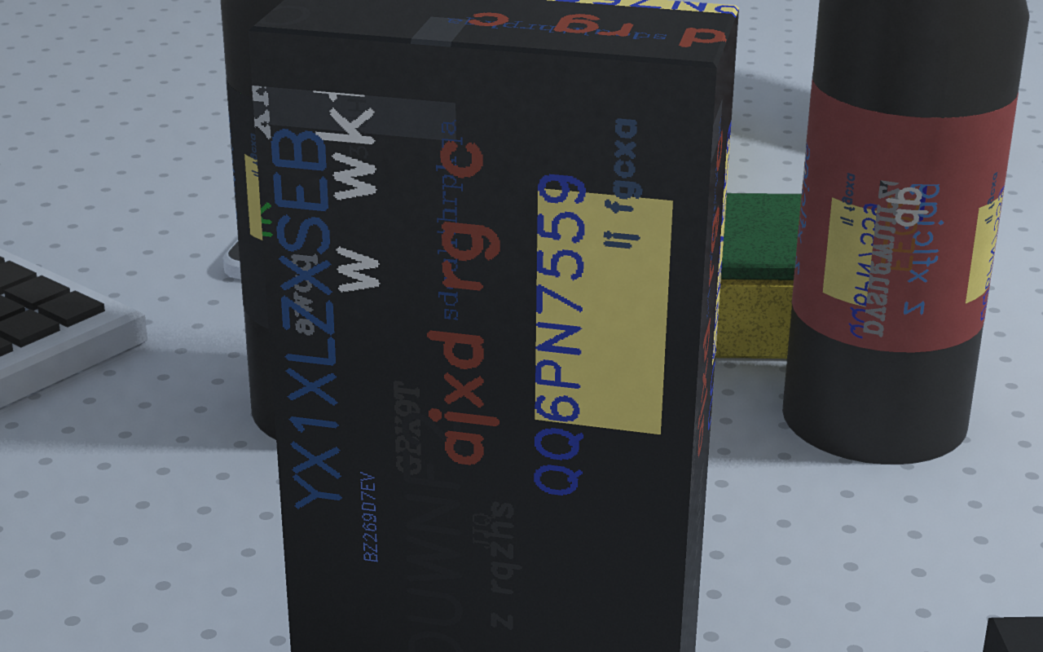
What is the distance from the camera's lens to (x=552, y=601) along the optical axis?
1.230 feet

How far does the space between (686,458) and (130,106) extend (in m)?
0.529

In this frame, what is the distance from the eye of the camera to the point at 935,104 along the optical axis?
0.482 meters

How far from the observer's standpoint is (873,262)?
50.7 cm

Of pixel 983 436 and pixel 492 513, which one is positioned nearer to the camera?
pixel 492 513

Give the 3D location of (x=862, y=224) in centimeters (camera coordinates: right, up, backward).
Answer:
(10.0, 3.0, -50.4)

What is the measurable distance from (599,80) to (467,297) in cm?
5.4

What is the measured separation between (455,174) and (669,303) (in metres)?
0.049

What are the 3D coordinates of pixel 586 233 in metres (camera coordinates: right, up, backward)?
(0.013, 0.018, -0.333)

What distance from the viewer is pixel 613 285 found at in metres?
0.337

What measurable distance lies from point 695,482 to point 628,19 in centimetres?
9.9

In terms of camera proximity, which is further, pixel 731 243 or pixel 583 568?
pixel 731 243

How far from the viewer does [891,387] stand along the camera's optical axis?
0.524m

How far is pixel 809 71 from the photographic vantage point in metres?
0.866

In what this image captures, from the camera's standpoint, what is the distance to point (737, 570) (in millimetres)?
486

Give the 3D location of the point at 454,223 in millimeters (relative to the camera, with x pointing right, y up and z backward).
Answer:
(-13, 20, -338)

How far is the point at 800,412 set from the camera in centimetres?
54.7

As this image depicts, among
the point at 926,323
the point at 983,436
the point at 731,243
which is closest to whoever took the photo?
the point at 926,323

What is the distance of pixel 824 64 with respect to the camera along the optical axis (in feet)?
1.637

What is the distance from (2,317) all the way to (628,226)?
32.3cm

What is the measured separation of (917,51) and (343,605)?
222mm

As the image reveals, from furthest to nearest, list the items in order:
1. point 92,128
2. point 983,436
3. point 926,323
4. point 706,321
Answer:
point 92,128, point 983,436, point 926,323, point 706,321
